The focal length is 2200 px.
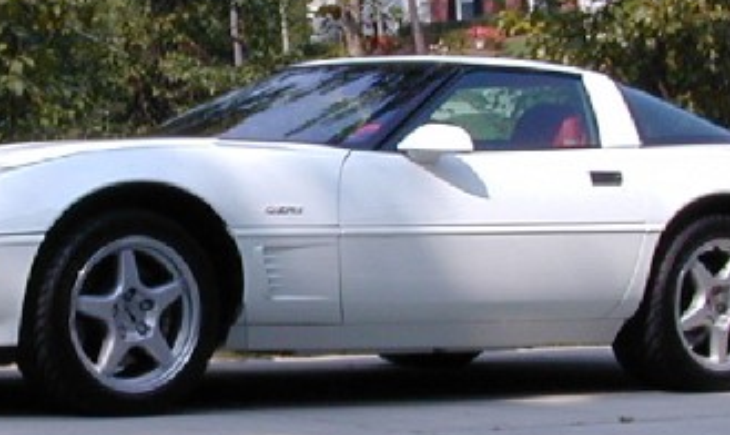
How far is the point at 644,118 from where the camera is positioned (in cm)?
894

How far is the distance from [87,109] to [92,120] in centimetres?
14

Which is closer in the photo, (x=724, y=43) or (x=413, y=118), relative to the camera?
(x=413, y=118)

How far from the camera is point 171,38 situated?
59.0ft

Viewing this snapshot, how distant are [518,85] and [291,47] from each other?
10.4 m

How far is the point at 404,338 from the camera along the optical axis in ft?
26.3

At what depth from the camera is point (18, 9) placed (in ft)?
44.0

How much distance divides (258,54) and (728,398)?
10.1 m

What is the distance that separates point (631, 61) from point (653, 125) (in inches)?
285

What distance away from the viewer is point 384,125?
8.16 metres

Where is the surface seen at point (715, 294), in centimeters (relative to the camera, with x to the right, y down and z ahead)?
(139, 30, 885)

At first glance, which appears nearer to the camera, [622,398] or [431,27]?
[622,398]

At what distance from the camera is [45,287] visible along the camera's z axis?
282 inches

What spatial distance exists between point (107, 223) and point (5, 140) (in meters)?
6.31

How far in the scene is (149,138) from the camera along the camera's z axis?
26.3 ft

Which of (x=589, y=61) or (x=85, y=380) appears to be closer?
(x=85, y=380)

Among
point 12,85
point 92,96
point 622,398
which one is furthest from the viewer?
point 92,96

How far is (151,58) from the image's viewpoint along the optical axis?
17.7 m

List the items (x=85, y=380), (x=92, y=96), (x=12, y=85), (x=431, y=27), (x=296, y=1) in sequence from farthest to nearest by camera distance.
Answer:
(x=431, y=27), (x=296, y=1), (x=92, y=96), (x=12, y=85), (x=85, y=380)

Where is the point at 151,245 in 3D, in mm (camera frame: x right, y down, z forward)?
(-721, 94, 7431)

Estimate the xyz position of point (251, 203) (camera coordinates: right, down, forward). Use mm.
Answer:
(-393, -50, 7632)

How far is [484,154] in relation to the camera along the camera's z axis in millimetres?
8329

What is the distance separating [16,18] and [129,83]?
3671mm
